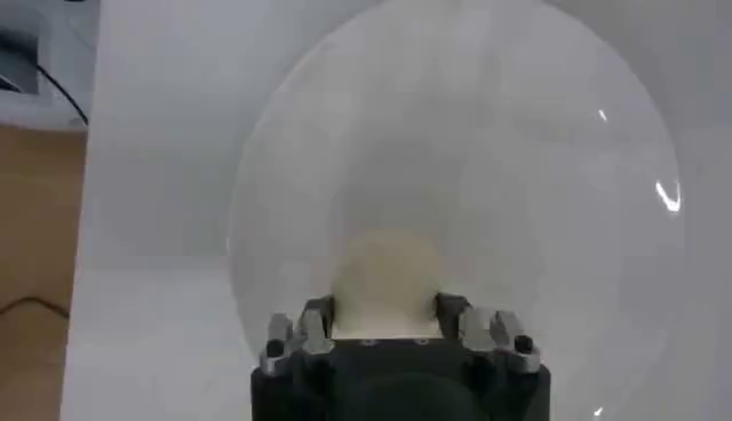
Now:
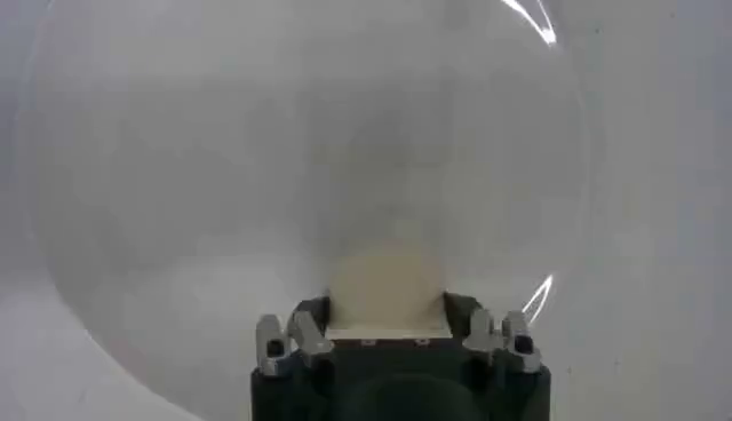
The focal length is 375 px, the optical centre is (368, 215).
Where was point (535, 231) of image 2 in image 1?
[614, 336]
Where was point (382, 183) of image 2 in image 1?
[497, 265]
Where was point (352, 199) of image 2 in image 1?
[470, 273]
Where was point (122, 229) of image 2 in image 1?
[287, 258]
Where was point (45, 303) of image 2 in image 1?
[203, 303]
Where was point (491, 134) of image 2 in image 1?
[596, 244]
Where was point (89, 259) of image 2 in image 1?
[259, 278]
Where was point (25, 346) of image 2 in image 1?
[179, 334]
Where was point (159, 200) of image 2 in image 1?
[319, 240]
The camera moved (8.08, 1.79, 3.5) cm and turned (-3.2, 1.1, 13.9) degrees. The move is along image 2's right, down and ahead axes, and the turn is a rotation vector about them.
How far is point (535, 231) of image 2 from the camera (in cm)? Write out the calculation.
In image 1: (614, 336)
Lens distortion: small
With the camera's turn undone = (614, 336) rotated by (3.2, -1.1, -13.9) degrees = (620, 252)
Parallax in x = 620 - 535 = 85 px
Pixels from centre = 620 - 368 = 252 px
Depth = (focal length · move right - pixels from centre · move ahead) / parallax = (375 · 8.08 - 252 · 3.5) / 85 = (3030 - 882) / 85 = 2148 / 85 = 25.3 cm
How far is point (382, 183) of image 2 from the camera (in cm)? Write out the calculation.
In image 1: (497, 265)
Lens distortion: small
With the camera's turn undone = (497, 265) rotated by (3.2, -1.1, -13.9) degrees = (494, 213)
Parallax in x = 494 - 382 = 112 px
Pixels from centre = 494 - 368 = 126 px
Depth = (focal length · move right - pixels from centre · move ahead) / parallax = (375 · 8.08 - 126 · 3.5) / 112 = (3030 - 441) / 112 = 2589 / 112 = 23.1 cm
